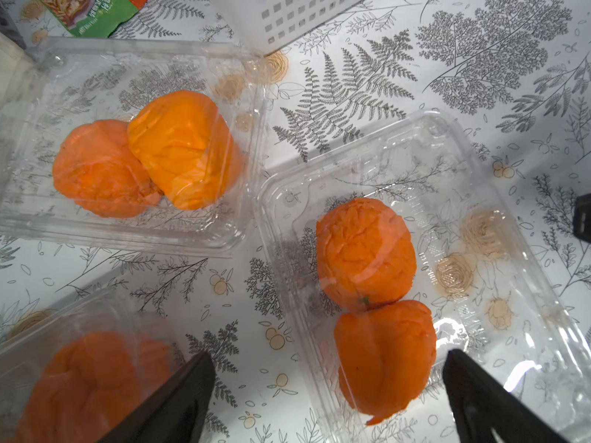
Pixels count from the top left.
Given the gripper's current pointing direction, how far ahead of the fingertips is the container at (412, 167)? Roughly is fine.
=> About 141 millimeters.
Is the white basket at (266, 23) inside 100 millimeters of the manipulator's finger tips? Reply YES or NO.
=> NO.
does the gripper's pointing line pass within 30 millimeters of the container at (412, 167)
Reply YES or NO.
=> NO.
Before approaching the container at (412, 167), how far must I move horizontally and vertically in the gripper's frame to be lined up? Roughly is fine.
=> Right 71 millimeters; up 31 millimeters.
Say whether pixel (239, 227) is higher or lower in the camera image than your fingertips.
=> Higher.
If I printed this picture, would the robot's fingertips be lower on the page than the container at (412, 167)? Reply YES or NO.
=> YES.
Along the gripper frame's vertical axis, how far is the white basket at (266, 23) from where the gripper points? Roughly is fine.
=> Up 129 millimeters.
